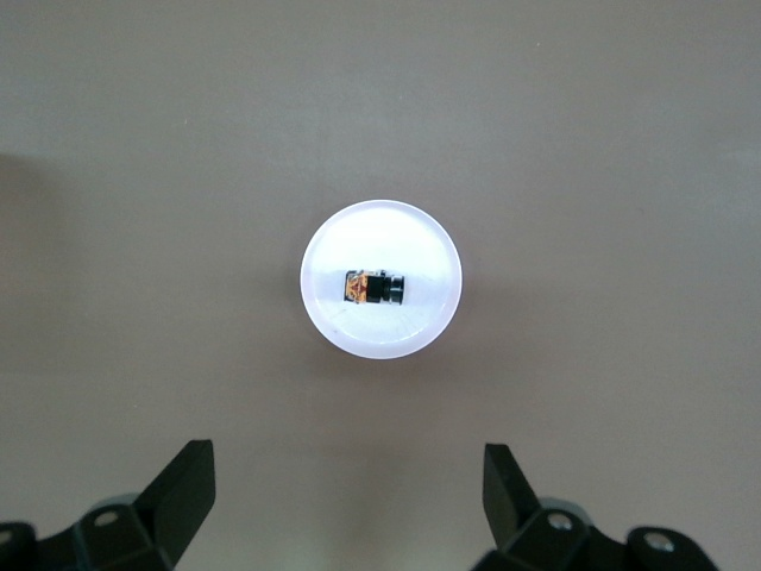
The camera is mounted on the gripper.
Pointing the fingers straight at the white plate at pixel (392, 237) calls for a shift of 1.0 in to the right and 2.9 in up.
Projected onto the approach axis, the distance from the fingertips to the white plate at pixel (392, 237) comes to 15.1 in.
